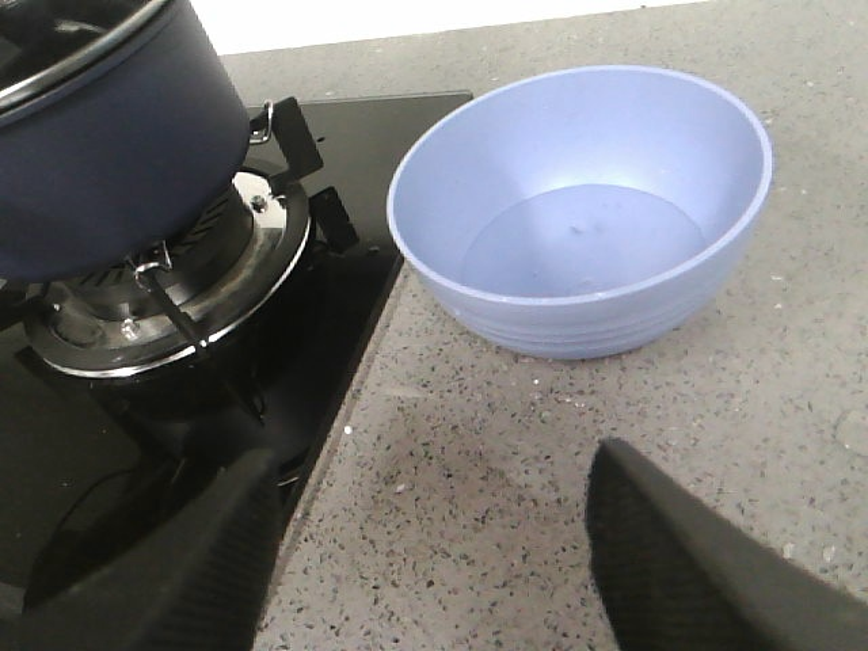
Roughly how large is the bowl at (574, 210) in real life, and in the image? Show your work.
Physical size ~ 14.7 cm
Edge pixels: (440, 302), (741, 101)
Size in the image = sqrt((741 - 440)**2 + (302 - 101)**2) = 362 px
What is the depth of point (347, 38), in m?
0.580
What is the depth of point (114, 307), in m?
0.348
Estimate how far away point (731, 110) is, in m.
0.277
